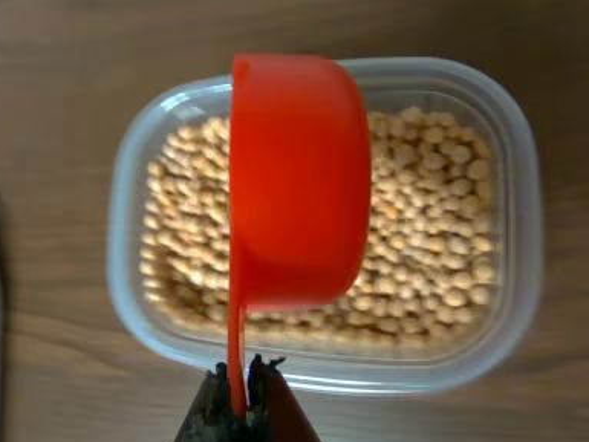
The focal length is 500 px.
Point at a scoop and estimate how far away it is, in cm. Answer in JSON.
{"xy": [300, 135], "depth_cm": 9.8}
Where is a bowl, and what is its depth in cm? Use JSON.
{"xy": [429, 83], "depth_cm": 17.6}
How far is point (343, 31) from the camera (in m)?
0.258
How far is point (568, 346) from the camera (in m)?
0.206
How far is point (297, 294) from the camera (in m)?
0.101
